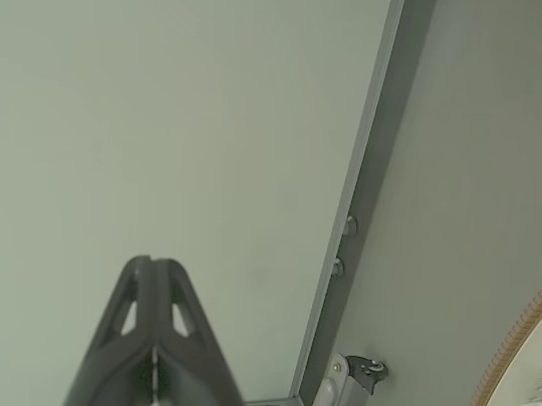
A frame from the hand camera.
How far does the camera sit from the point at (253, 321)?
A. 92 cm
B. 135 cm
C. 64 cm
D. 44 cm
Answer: A
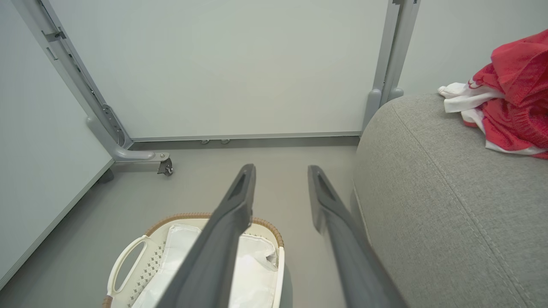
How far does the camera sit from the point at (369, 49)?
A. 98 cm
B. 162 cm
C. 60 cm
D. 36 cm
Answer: C
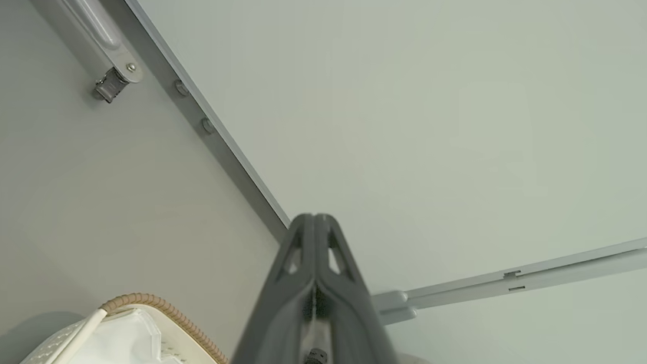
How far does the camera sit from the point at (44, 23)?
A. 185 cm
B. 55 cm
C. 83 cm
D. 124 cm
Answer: B
